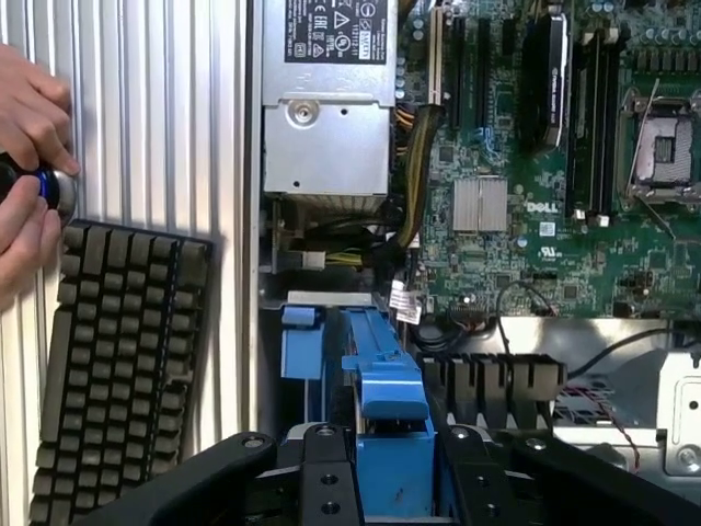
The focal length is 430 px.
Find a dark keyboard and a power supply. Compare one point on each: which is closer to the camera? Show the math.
Dark keyboard: pixel (111, 373), depth ≈ 36.2 cm
Power supply: pixel (328, 122), depth ≈ 21.5 cm
Depths: 21.5 < 36.2
Closer: power supply
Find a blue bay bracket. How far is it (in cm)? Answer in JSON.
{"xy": [297, 340], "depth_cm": 23.1}
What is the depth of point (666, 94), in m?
0.36
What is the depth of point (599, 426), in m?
0.29
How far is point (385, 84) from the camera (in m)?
0.21
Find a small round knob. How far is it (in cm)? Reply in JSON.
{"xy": [54, 187], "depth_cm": 36.4}
